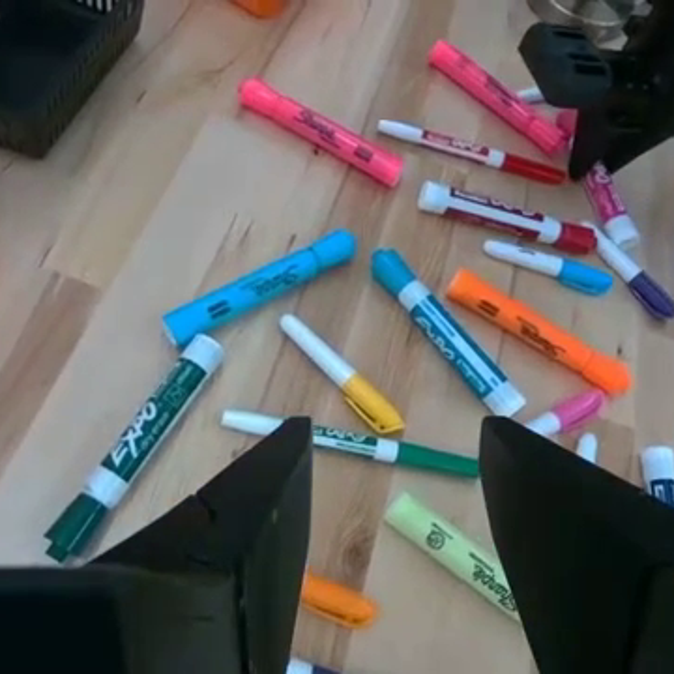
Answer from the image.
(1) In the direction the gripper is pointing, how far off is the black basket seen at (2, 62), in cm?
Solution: I'd say 32 cm.
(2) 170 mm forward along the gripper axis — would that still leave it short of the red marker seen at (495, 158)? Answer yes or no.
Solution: Yes
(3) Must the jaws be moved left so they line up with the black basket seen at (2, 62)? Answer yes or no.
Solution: Yes
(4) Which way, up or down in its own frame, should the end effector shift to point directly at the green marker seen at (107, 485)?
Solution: To aim directly at the green marker seen at (107, 485), the end effector must shift, in its own frame, down.
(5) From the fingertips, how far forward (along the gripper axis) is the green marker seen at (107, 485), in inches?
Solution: About 5 in, forward only.
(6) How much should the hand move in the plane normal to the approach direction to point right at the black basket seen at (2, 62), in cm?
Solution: It's 23 cm left and 9 cm up in the gripper's frame.
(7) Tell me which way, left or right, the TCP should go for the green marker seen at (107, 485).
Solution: Left.
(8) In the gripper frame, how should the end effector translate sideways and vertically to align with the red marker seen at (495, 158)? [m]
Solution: The alignment correction needed for the red marker seen at (495, 158) in the gripper's frame is 0.09 m right and 0.03 m up.
